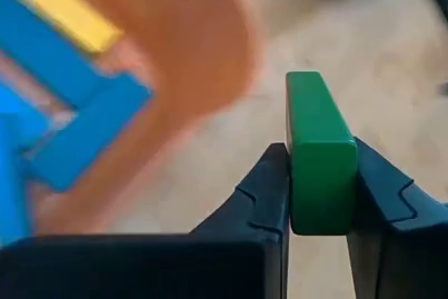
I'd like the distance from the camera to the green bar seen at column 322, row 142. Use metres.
0.080 m
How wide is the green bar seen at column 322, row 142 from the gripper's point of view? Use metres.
0.015 m
